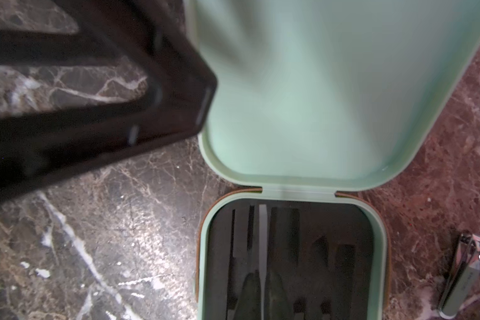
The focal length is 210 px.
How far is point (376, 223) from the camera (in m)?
0.123
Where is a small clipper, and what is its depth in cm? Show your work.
Location: (473, 251)
Opposite edges: (452, 318), (478, 235)
Apparent span = √((478 − 452)² + (318 − 235)²) = 87 px
Physical span ≈ 5.6 cm
Distance from the camera = focal length × physical span ÷ apparent span = 210 × 5.6 ÷ 87 = 13.5 cm
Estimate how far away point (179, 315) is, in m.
0.135
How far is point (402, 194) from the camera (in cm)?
14.1
